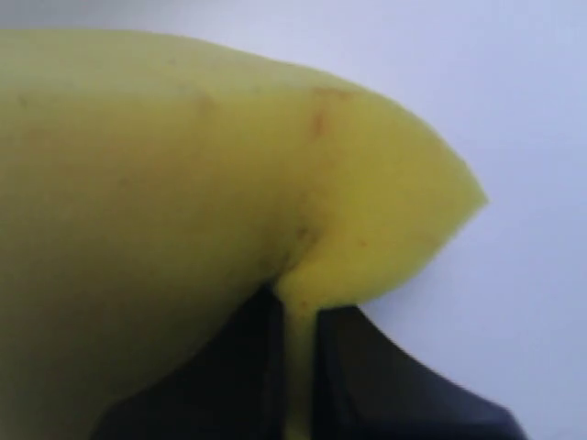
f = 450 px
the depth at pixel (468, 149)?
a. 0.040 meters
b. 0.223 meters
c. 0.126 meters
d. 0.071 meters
c

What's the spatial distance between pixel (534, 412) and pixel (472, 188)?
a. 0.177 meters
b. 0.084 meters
b

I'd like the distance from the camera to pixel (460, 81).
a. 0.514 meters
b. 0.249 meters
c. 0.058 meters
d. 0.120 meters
d

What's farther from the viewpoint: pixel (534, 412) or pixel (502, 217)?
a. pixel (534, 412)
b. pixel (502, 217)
a

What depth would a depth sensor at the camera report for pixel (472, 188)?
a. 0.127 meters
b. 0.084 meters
a

